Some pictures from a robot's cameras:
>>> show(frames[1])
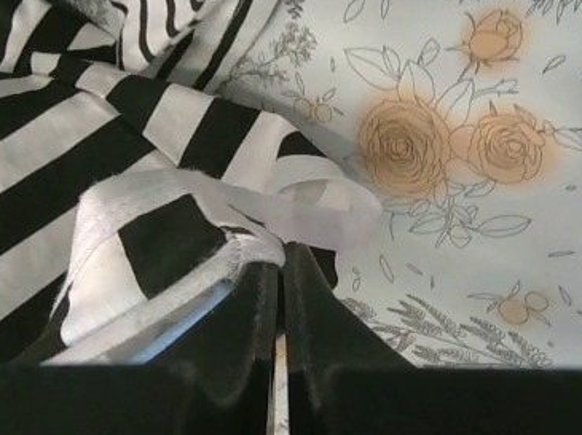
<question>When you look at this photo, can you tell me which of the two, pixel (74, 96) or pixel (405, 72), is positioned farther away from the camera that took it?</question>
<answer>Pixel (74, 96)</answer>
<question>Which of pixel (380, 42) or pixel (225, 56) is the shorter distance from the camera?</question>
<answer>Pixel (380, 42)</answer>
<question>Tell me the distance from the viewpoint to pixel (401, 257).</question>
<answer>Approximately 27.0 cm</answer>
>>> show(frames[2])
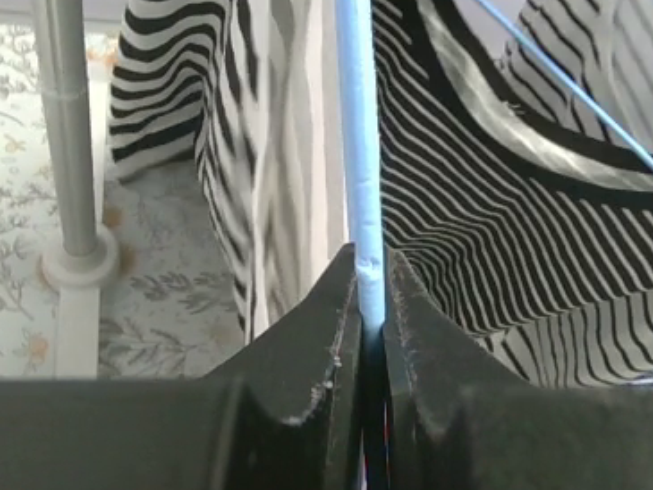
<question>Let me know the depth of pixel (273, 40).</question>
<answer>Approximately 19.2 cm</answer>
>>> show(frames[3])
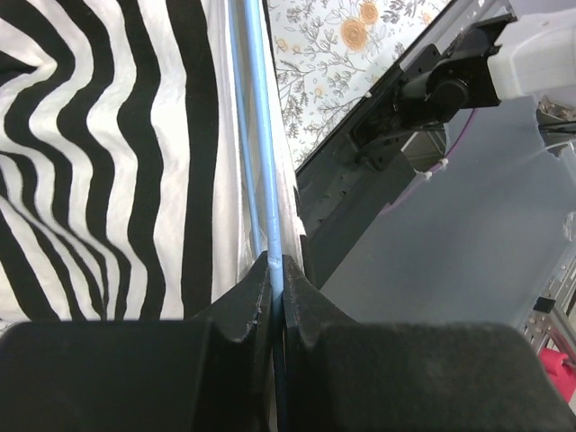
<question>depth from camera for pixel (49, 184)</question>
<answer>Approximately 28.4 cm</answer>
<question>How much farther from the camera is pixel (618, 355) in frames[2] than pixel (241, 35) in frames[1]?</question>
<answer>19.4 cm</answer>
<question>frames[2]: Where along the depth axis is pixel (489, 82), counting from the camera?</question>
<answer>Approximately 39.1 cm</answer>
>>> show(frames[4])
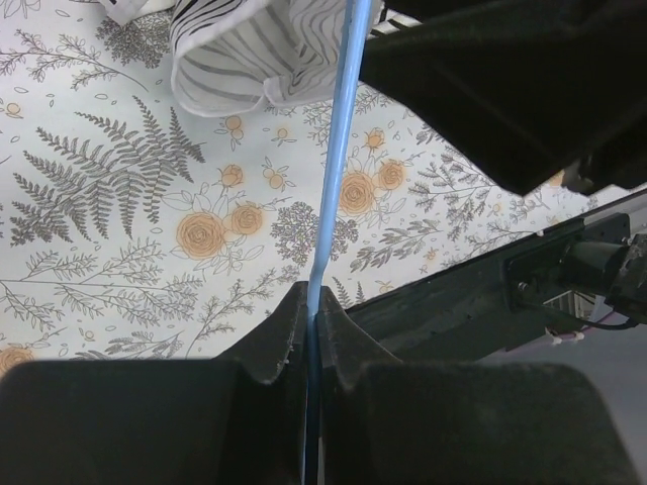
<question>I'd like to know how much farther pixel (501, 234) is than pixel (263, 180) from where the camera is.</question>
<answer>Approximately 9.8 cm</answer>
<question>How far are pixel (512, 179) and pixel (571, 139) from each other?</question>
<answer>Approximately 2.4 cm</answer>
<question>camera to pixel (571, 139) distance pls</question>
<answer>Approximately 11.8 cm</answer>
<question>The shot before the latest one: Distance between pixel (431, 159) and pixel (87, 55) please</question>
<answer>Approximately 44.0 cm</answer>
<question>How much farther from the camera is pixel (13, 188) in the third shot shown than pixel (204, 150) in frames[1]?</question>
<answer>3.9 cm</answer>
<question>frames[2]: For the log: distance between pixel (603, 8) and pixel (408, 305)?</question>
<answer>Approximately 39.4 cm</answer>
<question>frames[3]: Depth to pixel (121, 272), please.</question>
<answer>Approximately 29.0 cm</answer>
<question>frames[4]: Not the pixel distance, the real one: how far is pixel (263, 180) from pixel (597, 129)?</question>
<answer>Approximately 27.1 cm</answer>
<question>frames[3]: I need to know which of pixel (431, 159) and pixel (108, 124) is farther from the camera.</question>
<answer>Pixel (431, 159)</answer>
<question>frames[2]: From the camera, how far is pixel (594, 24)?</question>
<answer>Approximately 43.6 cm</answer>
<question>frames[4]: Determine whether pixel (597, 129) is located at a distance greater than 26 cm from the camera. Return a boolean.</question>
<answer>False</answer>
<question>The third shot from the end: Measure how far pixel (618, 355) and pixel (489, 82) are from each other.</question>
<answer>Approximately 20.7 cm</answer>
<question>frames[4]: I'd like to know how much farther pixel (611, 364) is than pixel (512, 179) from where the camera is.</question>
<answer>Approximately 41.1 cm</answer>
